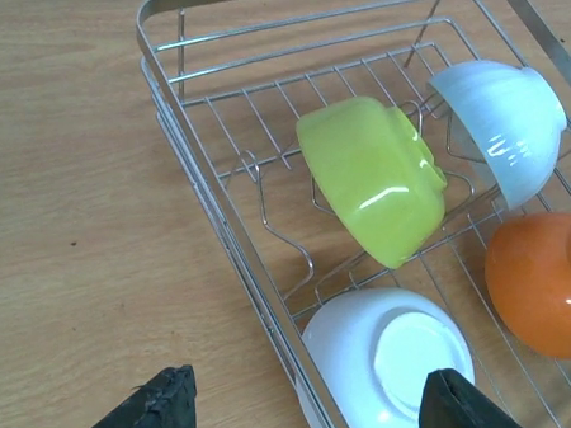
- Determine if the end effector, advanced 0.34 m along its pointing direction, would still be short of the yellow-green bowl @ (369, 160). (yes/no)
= no
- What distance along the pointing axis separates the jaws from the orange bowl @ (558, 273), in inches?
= 8.7
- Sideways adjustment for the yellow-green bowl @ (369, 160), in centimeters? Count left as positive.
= -3.1
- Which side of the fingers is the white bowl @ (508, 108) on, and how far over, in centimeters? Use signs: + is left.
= -12.8
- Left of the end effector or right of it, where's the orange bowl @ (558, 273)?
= right
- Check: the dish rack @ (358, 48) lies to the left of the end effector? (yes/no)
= no
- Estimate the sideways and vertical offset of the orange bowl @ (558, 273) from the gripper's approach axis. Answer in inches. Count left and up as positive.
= [-6.7, -4.3]
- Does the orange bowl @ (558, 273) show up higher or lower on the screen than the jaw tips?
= higher
